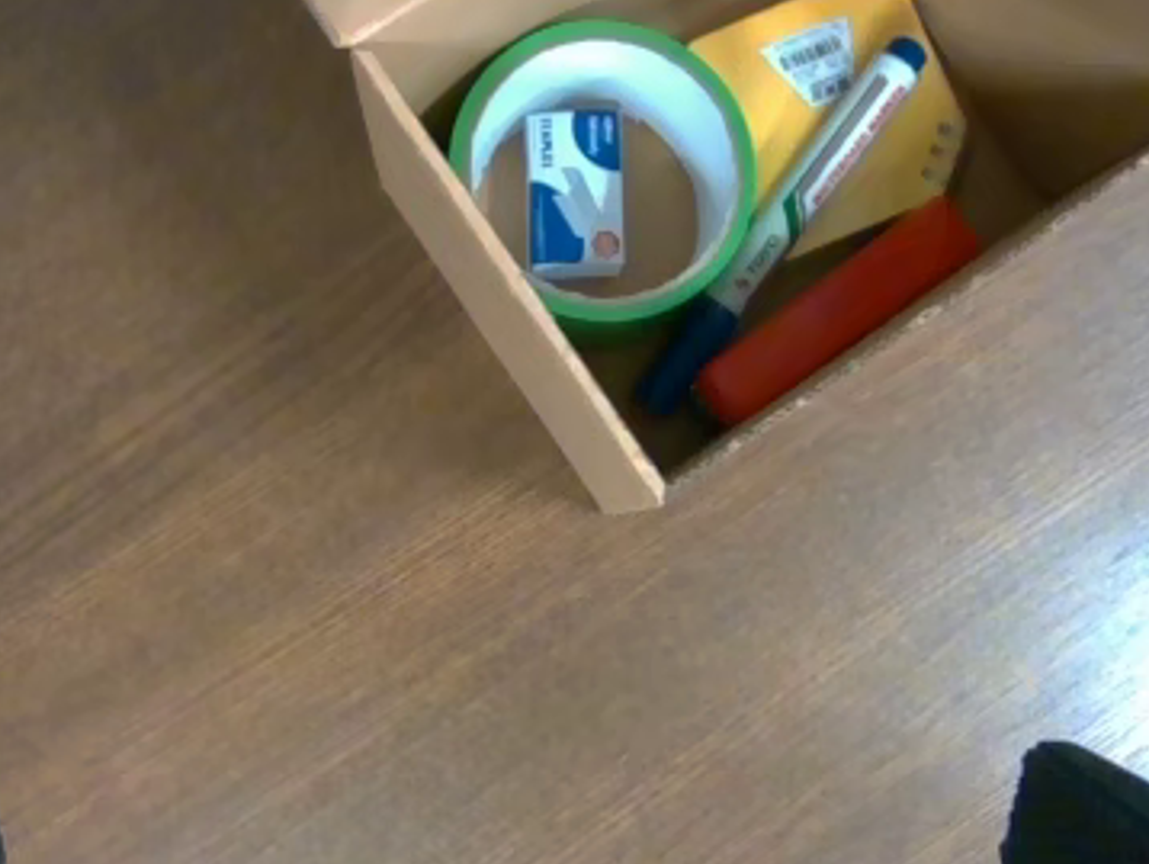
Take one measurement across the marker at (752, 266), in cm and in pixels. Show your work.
Real span ≈ 15.0 cm
Edge pixels: (650, 409), (915, 38)
Span in pixels = √((915 - 650)² + (409 - 38)²) = 456 px
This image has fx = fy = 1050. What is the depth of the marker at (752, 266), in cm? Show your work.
Distance = focal length · real span / span in pixels = 1050 · 15.0 / 456 = 34.5 cm
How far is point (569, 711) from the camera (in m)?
0.335
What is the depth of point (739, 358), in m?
0.307
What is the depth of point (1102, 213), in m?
0.357
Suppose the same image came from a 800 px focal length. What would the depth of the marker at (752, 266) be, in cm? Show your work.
Distance = focal length · real span / span in pixels = 800 · 15.0 / 456 = 26.3 cm
